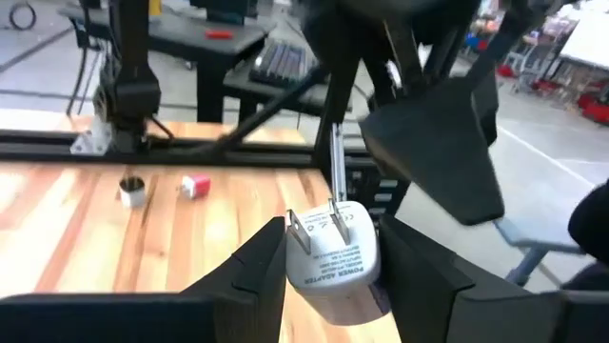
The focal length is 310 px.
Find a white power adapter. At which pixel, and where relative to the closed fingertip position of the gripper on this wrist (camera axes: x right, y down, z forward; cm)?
(332, 256), offset (-0.3, 0.5, -1.9)

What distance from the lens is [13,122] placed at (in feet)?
1.810

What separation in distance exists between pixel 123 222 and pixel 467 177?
18.10 inches

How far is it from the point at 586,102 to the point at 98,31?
6402 mm

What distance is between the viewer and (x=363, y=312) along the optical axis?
9.8cm

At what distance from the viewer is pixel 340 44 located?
143 millimetres

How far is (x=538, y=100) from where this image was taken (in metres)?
5.271

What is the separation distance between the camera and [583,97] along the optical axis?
4836mm

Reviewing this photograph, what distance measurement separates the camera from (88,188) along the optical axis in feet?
1.540

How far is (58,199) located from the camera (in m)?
0.439

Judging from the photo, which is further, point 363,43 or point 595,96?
point 595,96

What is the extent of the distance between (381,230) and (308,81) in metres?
0.471

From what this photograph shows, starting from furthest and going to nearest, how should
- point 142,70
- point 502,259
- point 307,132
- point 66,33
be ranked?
point 66,33, point 502,259, point 307,132, point 142,70

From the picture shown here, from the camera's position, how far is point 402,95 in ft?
0.436

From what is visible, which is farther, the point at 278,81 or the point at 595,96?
the point at 595,96

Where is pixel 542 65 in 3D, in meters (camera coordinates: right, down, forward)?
(3.978, -1.841, 5.147)

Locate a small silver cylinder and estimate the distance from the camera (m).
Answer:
(131,191), 0.444 m

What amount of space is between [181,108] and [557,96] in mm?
5892

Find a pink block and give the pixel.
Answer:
(195, 186)

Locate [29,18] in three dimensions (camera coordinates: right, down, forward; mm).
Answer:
(-3222, -1809, 3555)
